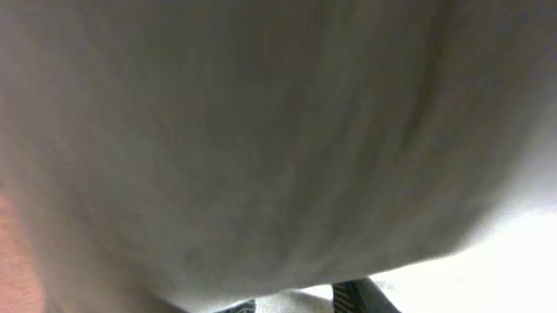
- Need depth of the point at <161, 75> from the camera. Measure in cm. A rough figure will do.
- Depth: 6 centimetres.
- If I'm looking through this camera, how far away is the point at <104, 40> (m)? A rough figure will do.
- 0.06 metres, roughly.
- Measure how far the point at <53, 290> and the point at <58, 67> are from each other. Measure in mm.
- Just about 59 millimetres.
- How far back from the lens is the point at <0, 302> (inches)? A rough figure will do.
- The depth is 3 inches.
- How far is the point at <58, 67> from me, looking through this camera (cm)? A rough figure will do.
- Looks like 6 centimetres.
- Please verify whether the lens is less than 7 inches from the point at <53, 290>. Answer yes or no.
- yes
